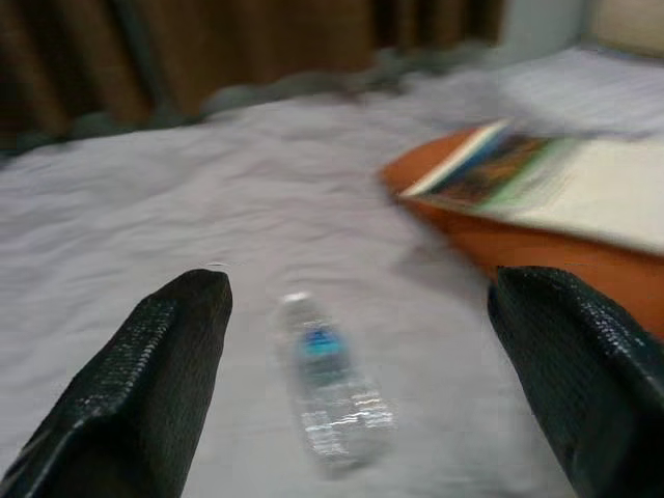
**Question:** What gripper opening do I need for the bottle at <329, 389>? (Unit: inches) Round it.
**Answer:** About 3 inches.

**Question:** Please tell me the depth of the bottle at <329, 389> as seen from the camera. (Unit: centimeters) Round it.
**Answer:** That's 41 centimeters.

